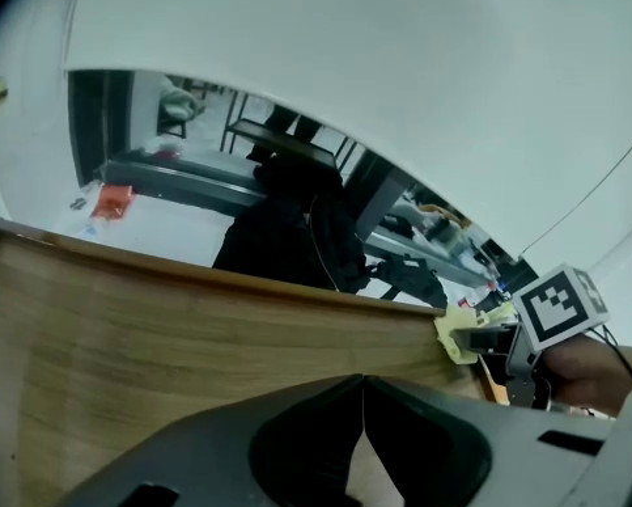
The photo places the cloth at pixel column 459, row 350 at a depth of 8 in.
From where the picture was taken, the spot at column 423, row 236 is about 46 in away.
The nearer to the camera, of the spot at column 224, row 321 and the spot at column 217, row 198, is the spot at column 224, row 321.
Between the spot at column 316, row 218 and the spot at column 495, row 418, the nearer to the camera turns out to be the spot at column 495, row 418.
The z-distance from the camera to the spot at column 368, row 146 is 16 in.
